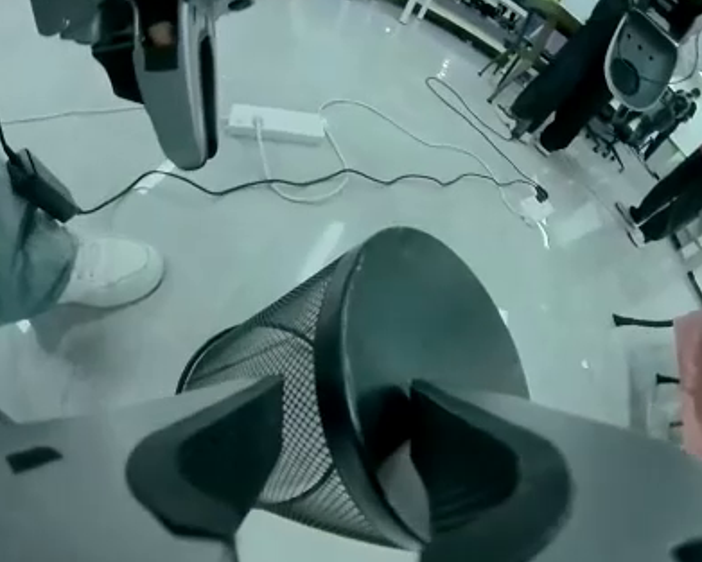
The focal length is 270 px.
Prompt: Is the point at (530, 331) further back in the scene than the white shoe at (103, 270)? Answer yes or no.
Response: yes

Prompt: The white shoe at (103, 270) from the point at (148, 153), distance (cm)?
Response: 29.3cm

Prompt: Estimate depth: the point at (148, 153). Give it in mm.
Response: 441mm

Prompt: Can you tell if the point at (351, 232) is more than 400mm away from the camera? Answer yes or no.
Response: yes

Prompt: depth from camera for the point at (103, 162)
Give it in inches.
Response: 15.7in

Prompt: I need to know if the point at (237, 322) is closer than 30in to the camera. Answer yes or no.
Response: yes

